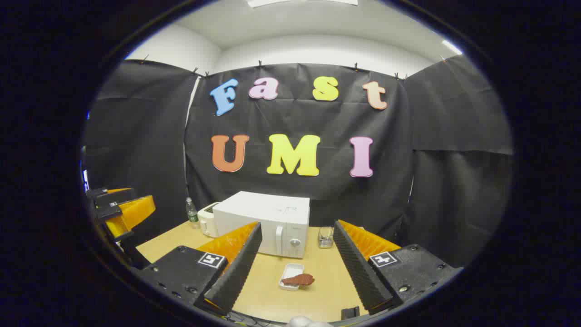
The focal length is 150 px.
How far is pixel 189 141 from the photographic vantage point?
38.44 inches

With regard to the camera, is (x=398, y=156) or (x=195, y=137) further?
(x=195, y=137)

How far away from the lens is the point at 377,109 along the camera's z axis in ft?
2.857

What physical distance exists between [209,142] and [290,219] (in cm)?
94.7

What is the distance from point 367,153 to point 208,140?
121.8cm

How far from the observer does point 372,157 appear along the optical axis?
2.910 ft

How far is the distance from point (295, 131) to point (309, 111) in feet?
0.640

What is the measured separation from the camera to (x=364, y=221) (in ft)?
3.009

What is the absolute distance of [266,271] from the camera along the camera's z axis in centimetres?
43.8

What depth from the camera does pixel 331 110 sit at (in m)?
0.936

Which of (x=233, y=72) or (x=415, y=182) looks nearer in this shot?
(x=415, y=182)

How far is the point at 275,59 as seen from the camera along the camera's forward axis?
0.935m

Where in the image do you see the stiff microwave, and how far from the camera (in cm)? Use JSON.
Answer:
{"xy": [268, 220], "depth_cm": 51.7}

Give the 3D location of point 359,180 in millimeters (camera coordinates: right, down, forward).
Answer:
(460, 102, 914)

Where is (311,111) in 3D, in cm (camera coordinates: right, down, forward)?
(14.0, -44.9, 95.5)

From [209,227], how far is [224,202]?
0.201 meters

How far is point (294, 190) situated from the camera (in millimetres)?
986

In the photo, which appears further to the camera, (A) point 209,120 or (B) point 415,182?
(A) point 209,120
